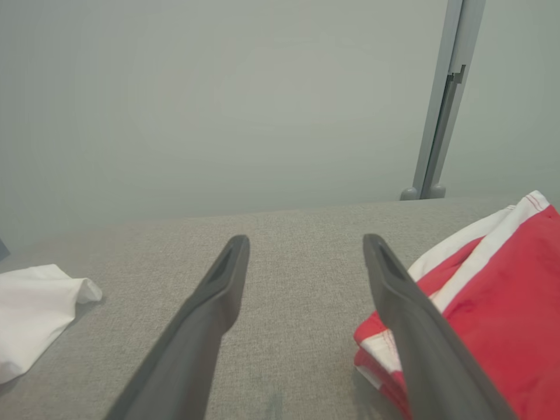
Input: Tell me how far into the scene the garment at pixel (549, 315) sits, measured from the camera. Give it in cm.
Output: Looks like 16.3 cm.
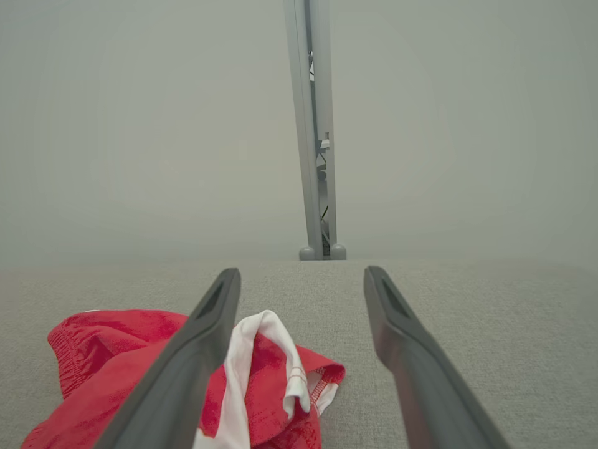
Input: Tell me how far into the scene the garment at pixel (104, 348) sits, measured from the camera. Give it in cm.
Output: Looks like 24.6 cm.
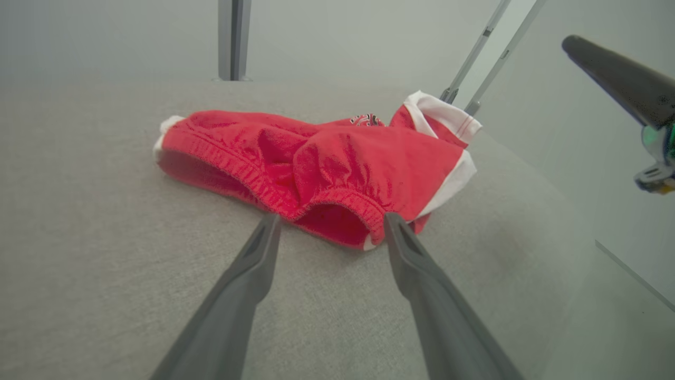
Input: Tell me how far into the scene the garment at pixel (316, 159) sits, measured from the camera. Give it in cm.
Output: Looks like 18.8 cm.
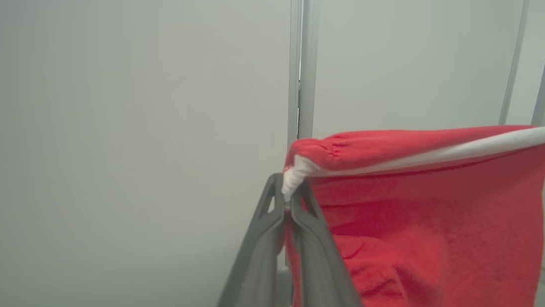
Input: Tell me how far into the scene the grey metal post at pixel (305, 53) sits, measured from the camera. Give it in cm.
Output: Looks like 60.8 cm.
